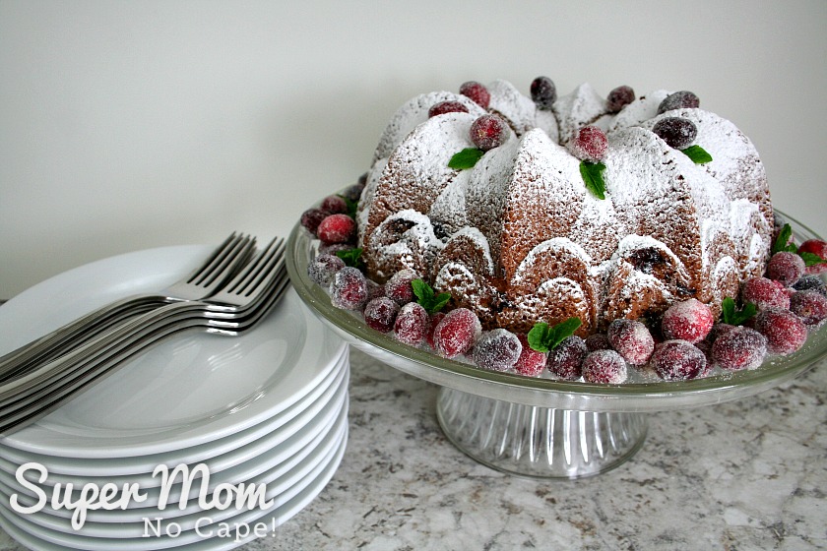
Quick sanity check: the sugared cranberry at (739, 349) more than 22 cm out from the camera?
Yes.
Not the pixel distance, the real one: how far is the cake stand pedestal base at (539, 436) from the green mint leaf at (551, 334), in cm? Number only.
12.1
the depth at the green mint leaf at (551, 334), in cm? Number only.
56.2
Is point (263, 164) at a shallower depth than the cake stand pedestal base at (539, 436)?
No.
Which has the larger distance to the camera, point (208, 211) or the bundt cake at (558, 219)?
point (208, 211)
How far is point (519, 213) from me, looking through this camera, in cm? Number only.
57.3
